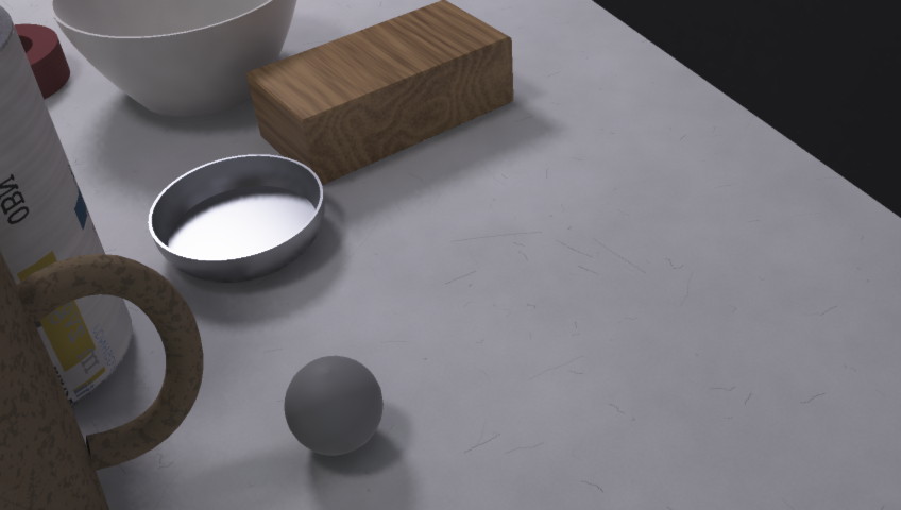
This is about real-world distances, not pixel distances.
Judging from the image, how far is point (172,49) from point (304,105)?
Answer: 65mm
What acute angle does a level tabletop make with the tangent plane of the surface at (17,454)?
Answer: 89 deg
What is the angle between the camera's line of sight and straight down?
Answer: 50 deg
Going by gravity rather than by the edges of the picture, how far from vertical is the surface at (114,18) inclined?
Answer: 25 deg
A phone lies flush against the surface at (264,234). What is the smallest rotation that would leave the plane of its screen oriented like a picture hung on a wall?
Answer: 90 deg
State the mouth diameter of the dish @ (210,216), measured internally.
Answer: 64mm
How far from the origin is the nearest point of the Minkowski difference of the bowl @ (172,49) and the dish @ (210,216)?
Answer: 51mm
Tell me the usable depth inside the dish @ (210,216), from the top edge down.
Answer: 13mm
